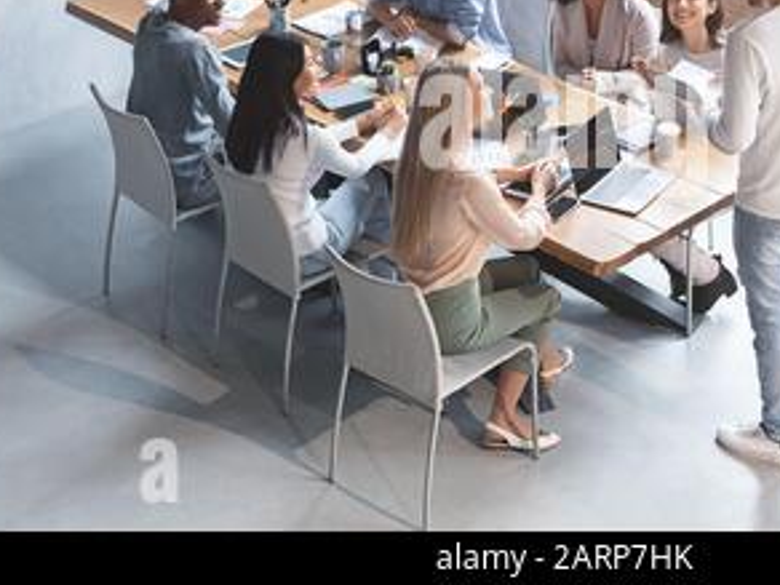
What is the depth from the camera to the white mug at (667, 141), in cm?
555.9
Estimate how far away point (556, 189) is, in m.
5.371
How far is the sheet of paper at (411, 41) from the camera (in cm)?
640.0
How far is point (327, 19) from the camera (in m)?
6.494
